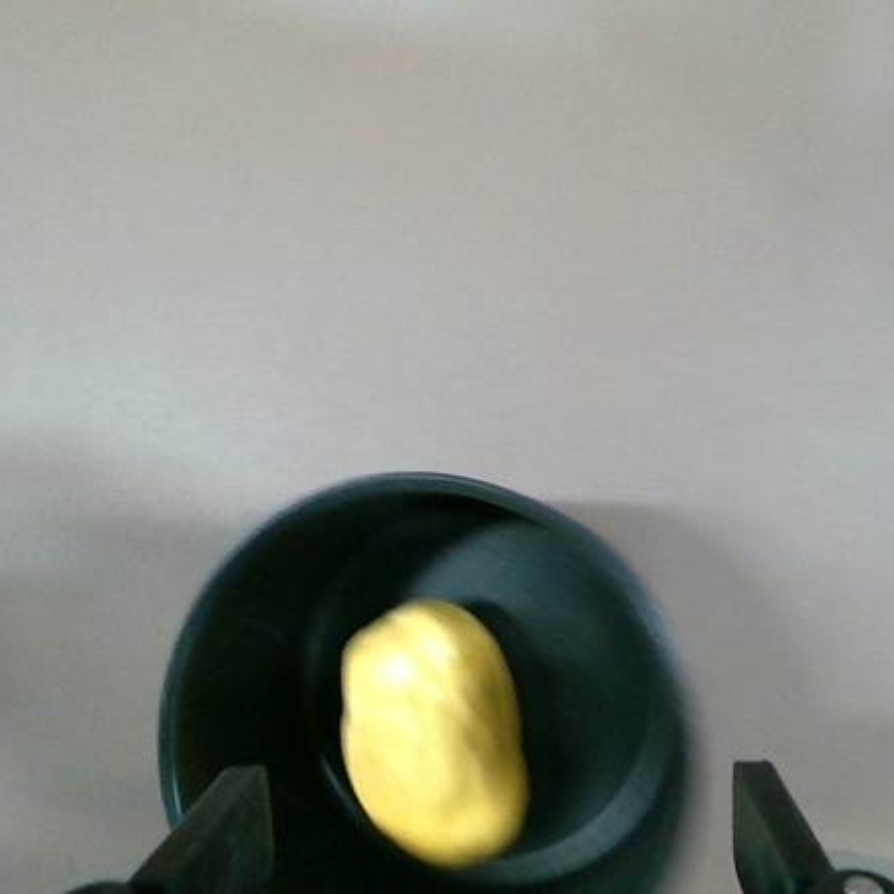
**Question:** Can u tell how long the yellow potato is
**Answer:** approximately 94mm

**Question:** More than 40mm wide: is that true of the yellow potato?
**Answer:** yes

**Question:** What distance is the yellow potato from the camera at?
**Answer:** approximately 269mm

